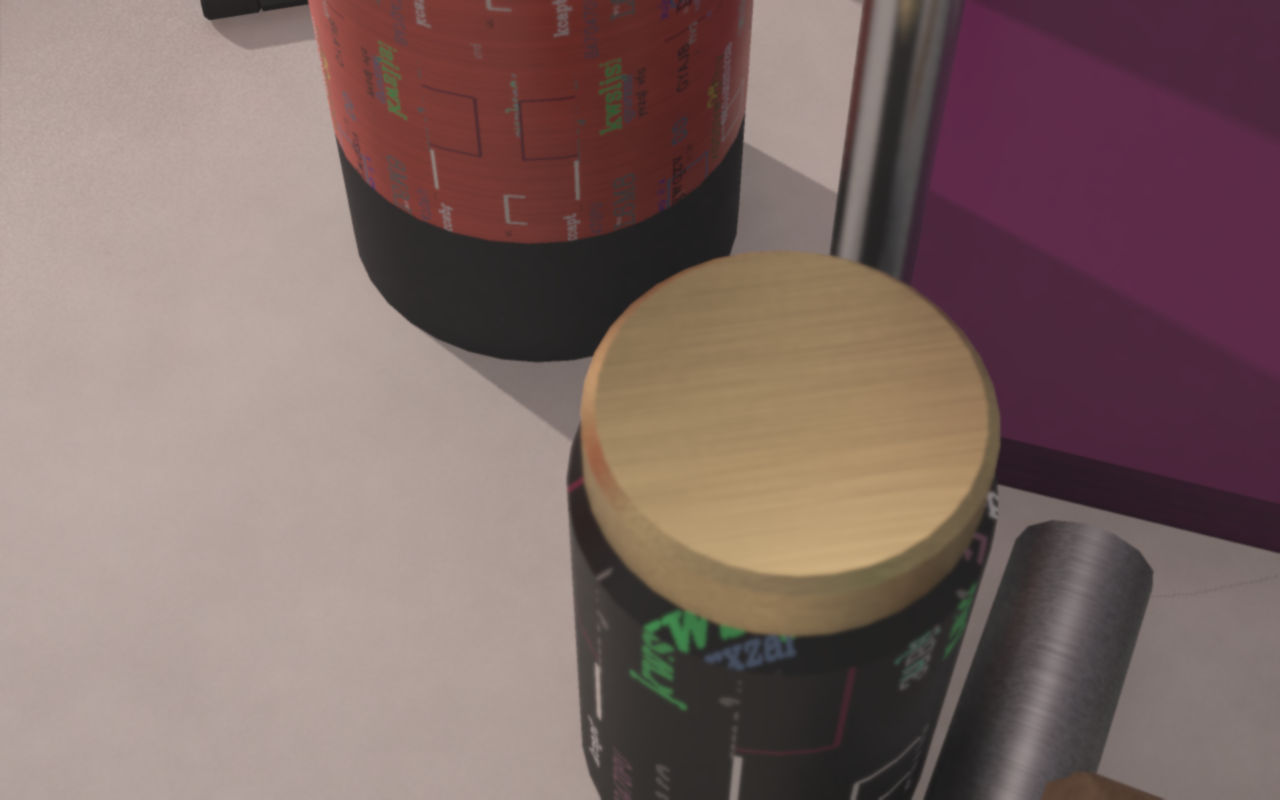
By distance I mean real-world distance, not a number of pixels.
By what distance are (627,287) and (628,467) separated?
0.135 metres

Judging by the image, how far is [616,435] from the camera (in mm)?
257

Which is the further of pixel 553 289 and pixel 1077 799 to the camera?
pixel 553 289

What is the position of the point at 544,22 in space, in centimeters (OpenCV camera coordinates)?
(-1.6, -6.5, 31.8)

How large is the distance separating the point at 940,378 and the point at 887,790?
8.2 cm

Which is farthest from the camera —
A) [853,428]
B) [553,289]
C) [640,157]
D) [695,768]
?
[553,289]

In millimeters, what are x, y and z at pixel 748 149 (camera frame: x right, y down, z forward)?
(25, -59, 434)

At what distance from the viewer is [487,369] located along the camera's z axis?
397mm

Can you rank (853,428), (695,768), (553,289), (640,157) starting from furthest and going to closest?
(553,289)
(640,157)
(695,768)
(853,428)

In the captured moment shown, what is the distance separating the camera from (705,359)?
26.4 centimetres

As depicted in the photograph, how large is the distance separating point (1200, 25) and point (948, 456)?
0.221 metres

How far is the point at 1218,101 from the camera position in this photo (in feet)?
1.377

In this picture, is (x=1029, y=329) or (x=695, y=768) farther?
(x=1029, y=329)

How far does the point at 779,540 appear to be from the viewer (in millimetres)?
247

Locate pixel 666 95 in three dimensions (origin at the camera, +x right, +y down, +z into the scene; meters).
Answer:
(0.005, -0.057, 0.344)

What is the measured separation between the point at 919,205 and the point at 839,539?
0.290ft

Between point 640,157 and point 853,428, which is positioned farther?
point 640,157

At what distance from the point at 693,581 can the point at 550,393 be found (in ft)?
0.492

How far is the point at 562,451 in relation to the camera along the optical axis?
385mm

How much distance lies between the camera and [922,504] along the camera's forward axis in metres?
0.250

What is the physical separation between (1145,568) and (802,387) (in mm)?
115

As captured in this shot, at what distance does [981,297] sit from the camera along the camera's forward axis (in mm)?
387

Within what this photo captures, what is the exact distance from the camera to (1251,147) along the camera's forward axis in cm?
41.2
